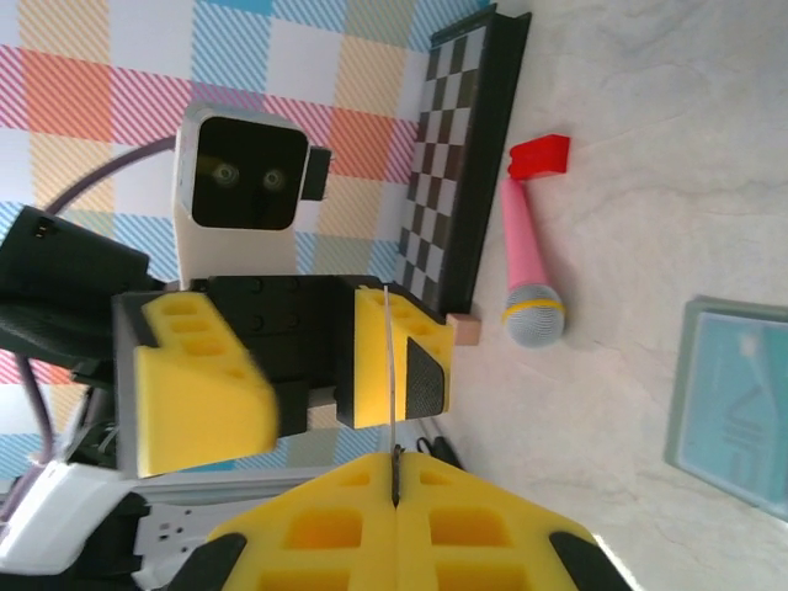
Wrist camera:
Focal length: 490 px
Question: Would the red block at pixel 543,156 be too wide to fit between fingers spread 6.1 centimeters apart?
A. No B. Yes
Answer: A

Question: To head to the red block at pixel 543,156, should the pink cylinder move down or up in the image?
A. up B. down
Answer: A

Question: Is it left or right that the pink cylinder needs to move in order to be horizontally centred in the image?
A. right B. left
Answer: B

